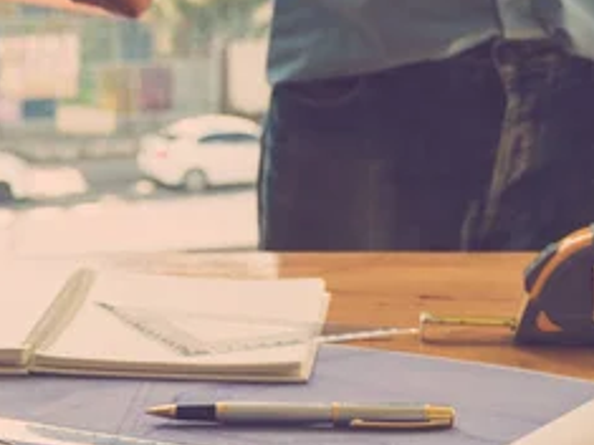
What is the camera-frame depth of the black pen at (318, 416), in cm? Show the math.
Edges: (148, 414), (454, 417)
Actual size across the line of sight ≈ 16.8 cm
Apparent size = √((454 − 148)² + (417 − 414)²) = 306 px
Focal length ≈ 1670 px
Depth = focal length × actual size / apparent size = 1670 × 16.8 / 306 = 91.7 cm
